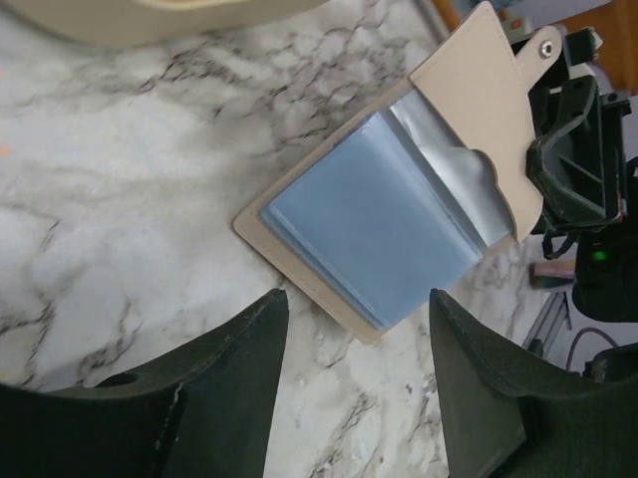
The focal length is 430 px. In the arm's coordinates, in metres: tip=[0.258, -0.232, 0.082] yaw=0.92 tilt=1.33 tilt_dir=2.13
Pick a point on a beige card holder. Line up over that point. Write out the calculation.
Beige card holder: at (475, 80)
Spot straight below the gripper: (225, 311)
Gap right in the image ~ 0.044 m
Gap up in the image ~ 0.102 m
Image right, in the arm's axes = (cos(yaw), sin(yaw)) = (cos(0.92), sin(0.92)) = (0.606, 0.796)
Image up, in the arm's axes = (-sin(yaw), cos(yaw)) = (-0.796, 0.606)
Move = gap right * image right + gap up * image up = 0.044 * (0.606, 0.796) + 0.102 * (-0.796, 0.606) = (-0.055, 0.097) m
Goal = tip + move = (0.258, -0.232) + (-0.055, 0.097) = (0.203, -0.135) m
Length of the move = sqrt((-0.055)**2 + 0.097**2) = 0.112 m
Lined up already (within 0.02 m)? 0.112 >= 0.02, so no
